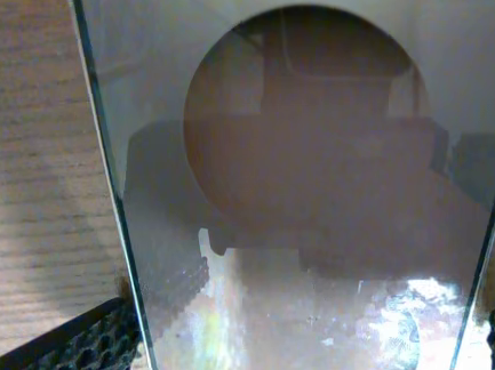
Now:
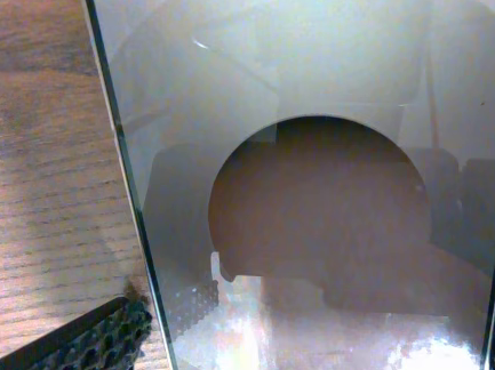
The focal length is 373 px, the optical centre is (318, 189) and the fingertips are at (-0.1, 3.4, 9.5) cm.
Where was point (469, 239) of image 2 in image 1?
[469, 171]
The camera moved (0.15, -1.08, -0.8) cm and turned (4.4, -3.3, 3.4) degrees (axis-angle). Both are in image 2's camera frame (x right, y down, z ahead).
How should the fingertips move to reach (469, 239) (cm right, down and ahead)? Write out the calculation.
Match in image 1: (469, 171)
Lens distortion: small
Corrected for the turn = (469, 171) rotated by (-4.4, 3.3, -3.4) degrees = (494, 190)
Parallax in y = 190 − 239 = -49 px
Pixels from centre = 190 − 189 = 1 px
Depth = (focal length × move down − pixels from centre × move ahead) ÷ parallax = (373 × (-1.08) − 1 × (-0.8)) ÷ (-49) = (-402.84 − (-0.8)) ÷ (-49) = -402.04 ÷ (-49) = 8.2 cm
Right of the camera = (x − centre x) × depth ÷ focal length = (469 − 318) × 8.2 ÷ 373 = 3.3 cm
Down from the camera = (y − centre y) × depth ÷ focal length = (239 − 189) × 8.2 ÷ 373 = 1.1 cm
From the fingertips = (right, down, depth) − fingertips = (3.3, 1.1, 8.2) − (-0.1, 3.4, 9.5) = (3.4, -2.3, -1.3) cm
If I closed now, would that point be between the fingertips? no
